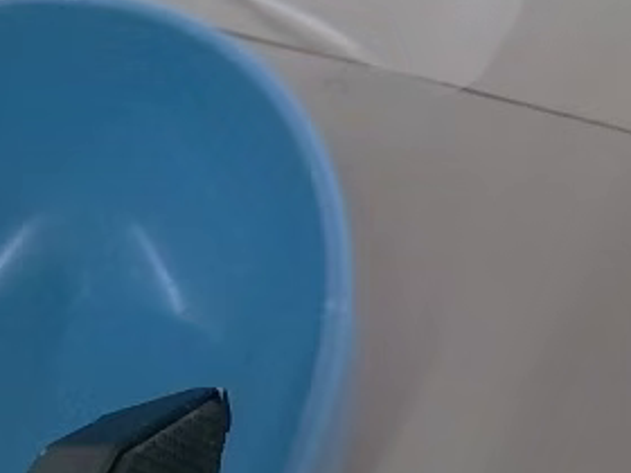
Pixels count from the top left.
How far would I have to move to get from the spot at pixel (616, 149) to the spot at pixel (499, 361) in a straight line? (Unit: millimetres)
Approx. 54 millimetres.
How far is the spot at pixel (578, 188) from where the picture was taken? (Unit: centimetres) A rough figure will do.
Approx. 18 centimetres.
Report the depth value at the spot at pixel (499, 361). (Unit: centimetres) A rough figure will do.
Approx. 16 centimetres.
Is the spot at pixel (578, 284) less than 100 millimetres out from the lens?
Nope.
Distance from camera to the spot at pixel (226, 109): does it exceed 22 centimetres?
Nope.
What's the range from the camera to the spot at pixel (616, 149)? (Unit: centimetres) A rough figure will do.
Approx. 18 centimetres.
